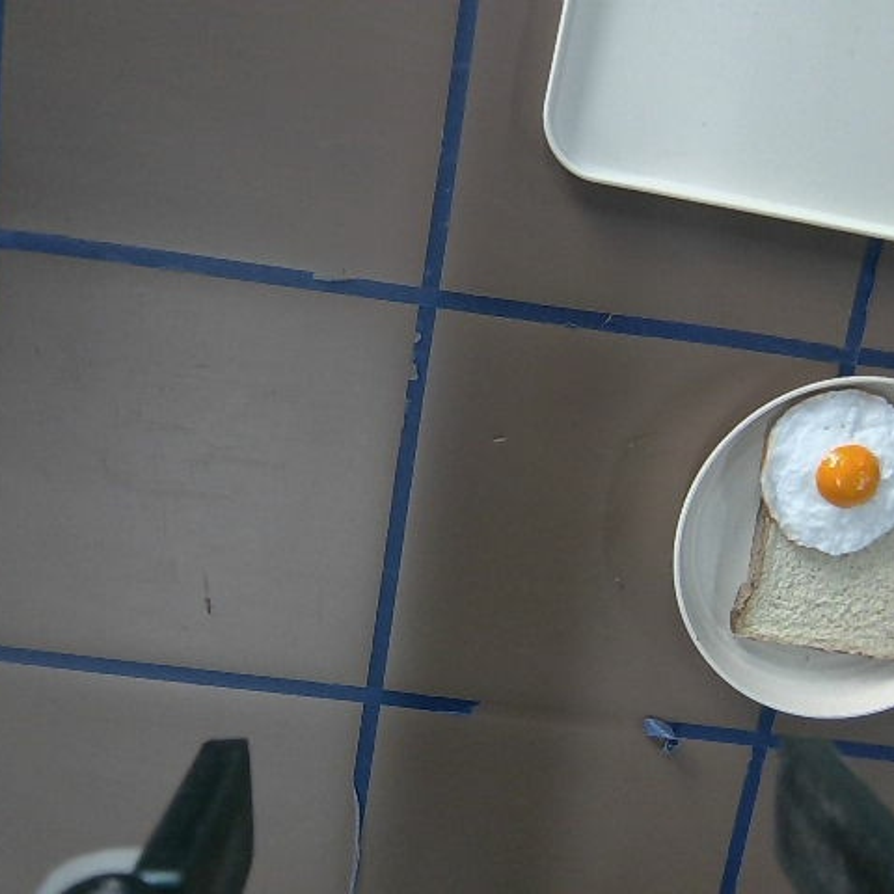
If the robot was trying to centre the egg @ (840,470), did its aim overshoot to the left?
Answer:
Yes
If this image is rotated 90 degrees clockwise, would the egg @ (840,470) end up below or above the gripper?
Answer:
Below
